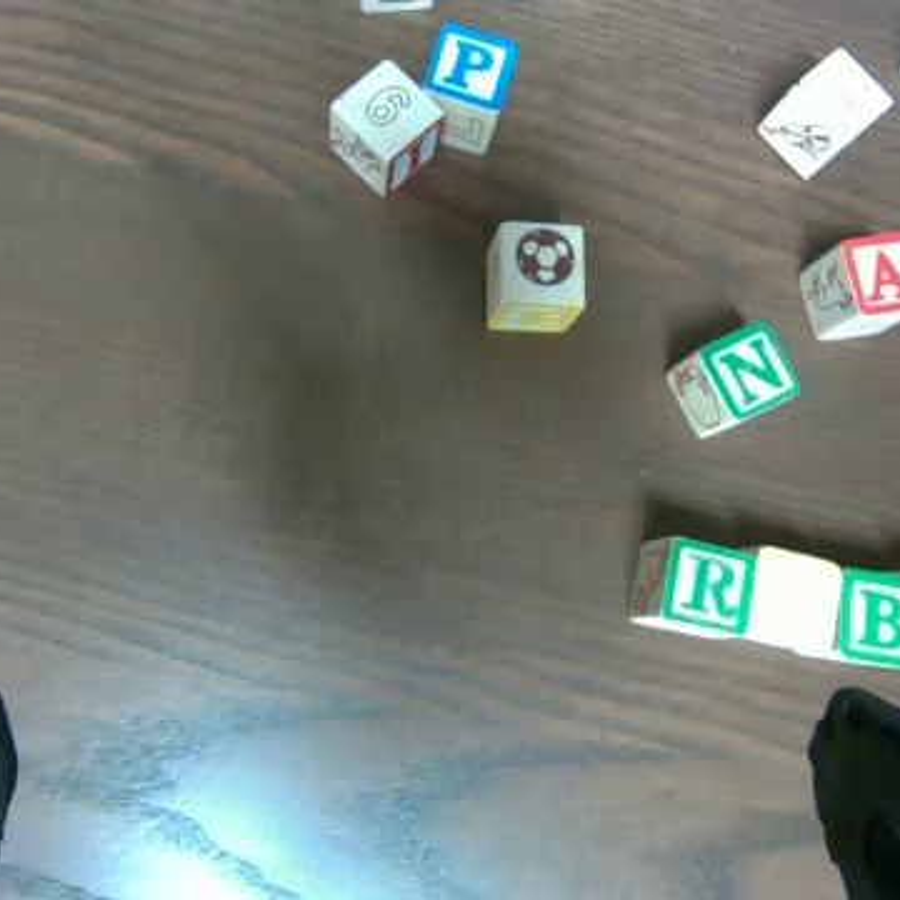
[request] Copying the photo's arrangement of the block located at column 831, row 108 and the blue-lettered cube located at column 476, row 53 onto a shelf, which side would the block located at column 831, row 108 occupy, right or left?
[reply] right
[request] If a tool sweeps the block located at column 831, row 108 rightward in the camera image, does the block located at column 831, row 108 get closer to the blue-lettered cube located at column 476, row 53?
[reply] no
